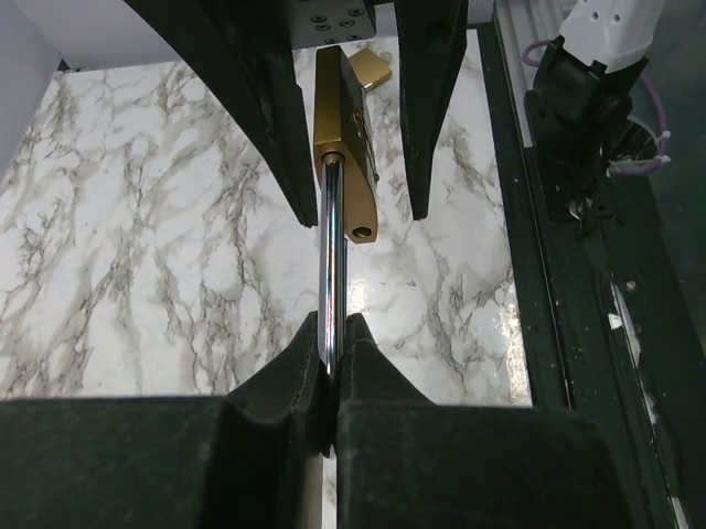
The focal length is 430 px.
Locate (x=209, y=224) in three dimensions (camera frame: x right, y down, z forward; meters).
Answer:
(-0.186, -0.058, 0.547)

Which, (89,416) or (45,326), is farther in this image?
(45,326)

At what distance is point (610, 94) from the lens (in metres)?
0.398

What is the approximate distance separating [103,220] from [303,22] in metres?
0.517

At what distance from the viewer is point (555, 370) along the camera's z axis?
1.381 feet

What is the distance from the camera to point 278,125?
0.161m

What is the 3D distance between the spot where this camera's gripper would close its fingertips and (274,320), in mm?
340

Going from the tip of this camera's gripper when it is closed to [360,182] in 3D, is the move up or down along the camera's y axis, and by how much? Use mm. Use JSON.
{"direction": "up", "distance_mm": 47}

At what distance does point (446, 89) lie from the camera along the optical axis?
0.148 m

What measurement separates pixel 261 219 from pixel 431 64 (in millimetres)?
428

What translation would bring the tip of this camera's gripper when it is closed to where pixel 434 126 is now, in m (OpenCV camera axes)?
(0.034, -0.069, 0.002)

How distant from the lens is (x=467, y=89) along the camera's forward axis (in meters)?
0.589

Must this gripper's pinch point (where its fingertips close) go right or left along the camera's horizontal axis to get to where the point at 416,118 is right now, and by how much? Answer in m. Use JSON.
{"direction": "right", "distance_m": 0.027}

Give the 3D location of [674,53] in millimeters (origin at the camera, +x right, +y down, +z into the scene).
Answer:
(417, -283, 559)

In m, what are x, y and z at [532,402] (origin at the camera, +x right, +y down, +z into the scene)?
(0.169, 0.127, 0.411)

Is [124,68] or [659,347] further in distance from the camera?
[124,68]

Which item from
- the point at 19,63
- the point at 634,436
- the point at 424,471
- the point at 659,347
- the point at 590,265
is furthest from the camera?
the point at 19,63

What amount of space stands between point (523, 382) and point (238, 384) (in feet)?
0.938

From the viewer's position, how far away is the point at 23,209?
60.4 centimetres

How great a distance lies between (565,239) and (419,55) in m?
0.401

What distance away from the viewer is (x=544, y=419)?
33 mm

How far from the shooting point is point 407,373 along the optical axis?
0.432 metres

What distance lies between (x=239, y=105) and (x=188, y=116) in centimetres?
56.1

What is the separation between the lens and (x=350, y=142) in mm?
130

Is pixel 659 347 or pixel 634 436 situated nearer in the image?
pixel 634 436

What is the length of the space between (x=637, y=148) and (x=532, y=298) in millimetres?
234

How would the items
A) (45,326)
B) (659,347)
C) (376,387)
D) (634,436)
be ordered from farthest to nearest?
(45,326)
(659,347)
(634,436)
(376,387)
